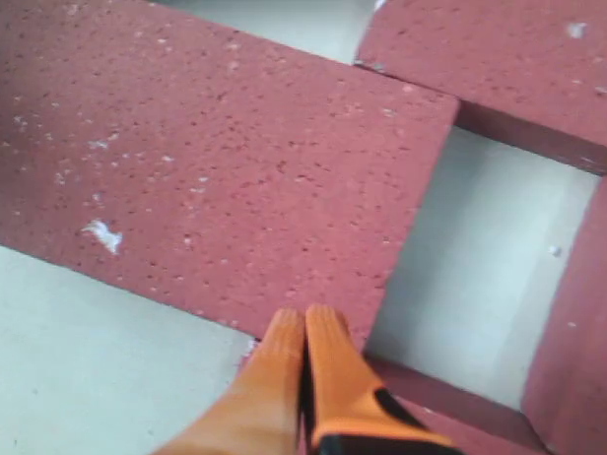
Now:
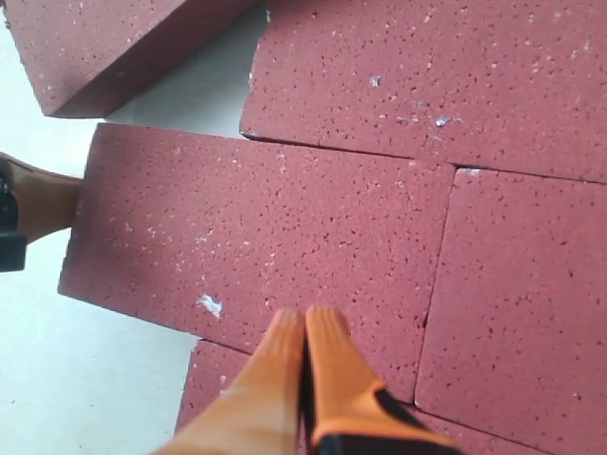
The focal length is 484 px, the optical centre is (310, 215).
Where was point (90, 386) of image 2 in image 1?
[33, 366]
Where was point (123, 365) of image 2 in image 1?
[90, 343]
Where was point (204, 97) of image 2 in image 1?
out of view
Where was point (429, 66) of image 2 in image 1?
out of view
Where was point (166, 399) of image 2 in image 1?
[154, 392]
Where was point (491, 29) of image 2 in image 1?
out of view
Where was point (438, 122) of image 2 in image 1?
out of view
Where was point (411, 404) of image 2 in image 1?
[547, 451]
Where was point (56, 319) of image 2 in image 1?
out of view
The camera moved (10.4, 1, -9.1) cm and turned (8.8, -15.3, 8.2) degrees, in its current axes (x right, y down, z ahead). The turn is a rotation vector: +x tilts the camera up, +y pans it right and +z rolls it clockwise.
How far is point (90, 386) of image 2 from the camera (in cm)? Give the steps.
In image 1: (33, 366)
Lens distortion: small
Without the rotation = (33, 366) rotated by (-8.8, 15.3, -8.2) degrees = (201, 460)
Shift in x = 201 - 90 = 111 px
Pixels from centre = 201 - 310 = -109 px
Depth = (focal length * move right - pixels from centre * move ahead) / shift = (484 * 10.4 - (-109) * (-9.1)) / 111 = (5033.6 - 991.9) / 111 = 4041.7 / 111 = 36.4 cm
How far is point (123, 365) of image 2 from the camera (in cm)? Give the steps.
In image 1: (90, 343)
Lens distortion: small
Without the rotation = (90, 343) rotated by (-8.8, 15.3, -8.2) degrees = (249, 434)
Shift in x = 249 - 123 = 126 px
Pixels from centre = 249 - 310 = -61 px
Depth = (focal length * move right - pixels from centre * move ahead) / shift = (484 * 10.4 - (-61) * (-9.1)) / 126 = (5033.6 - 555.1) / 126 = 4478.5 / 126 = 35.5 cm
